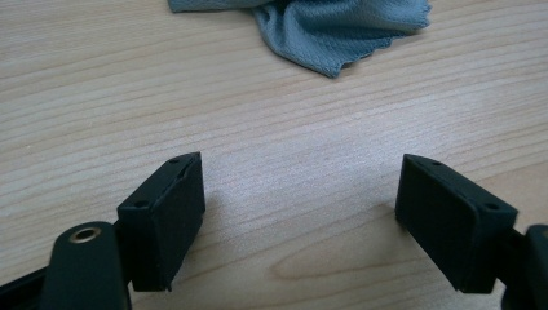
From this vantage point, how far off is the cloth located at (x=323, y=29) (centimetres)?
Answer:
That's 14.4 cm.
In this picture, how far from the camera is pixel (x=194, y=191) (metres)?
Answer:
Maybe 0.082 m.
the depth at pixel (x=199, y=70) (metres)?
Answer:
Roughly 0.140 m.
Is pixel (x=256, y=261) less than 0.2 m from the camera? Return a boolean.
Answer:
True
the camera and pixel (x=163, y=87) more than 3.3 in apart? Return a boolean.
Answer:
True
